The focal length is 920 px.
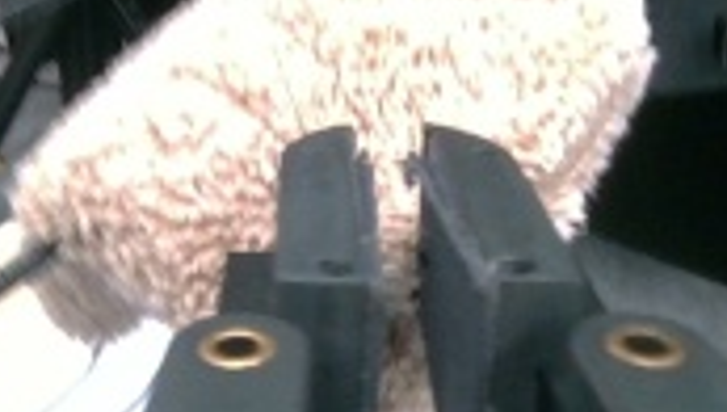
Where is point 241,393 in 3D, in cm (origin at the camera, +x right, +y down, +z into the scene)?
(-0.9, 1.3, 6.4)

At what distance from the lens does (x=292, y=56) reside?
139 millimetres

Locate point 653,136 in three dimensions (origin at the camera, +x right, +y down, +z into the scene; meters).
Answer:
(0.373, -0.092, 1.212)

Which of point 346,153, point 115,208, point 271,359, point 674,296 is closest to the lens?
point 271,359

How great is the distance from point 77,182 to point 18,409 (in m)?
0.312

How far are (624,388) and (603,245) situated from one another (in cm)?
138.4

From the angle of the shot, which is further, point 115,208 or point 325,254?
point 115,208

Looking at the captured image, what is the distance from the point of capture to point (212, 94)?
0.438 feet

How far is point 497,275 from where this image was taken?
0.251 feet

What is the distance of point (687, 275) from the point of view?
1.378 m

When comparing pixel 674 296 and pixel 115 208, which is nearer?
pixel 115 208

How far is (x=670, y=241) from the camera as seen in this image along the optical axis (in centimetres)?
130.4

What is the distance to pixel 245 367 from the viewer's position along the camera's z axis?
66 millimetres

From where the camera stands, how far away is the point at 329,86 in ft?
0.449

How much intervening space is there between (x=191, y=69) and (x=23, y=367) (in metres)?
0.333

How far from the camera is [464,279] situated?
0.083m

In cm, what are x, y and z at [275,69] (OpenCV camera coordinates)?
(-1.4, -2.1, 13.7)

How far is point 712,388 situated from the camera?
6.6cm

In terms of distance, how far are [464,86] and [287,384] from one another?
8.3 centimetres

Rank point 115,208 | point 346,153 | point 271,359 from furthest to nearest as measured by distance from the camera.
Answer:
point 115,208 > point 346,153 > point 271,359

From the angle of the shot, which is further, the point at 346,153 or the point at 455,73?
the point at 455,73

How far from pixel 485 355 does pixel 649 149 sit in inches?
47.56

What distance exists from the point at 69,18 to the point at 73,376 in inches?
40.94
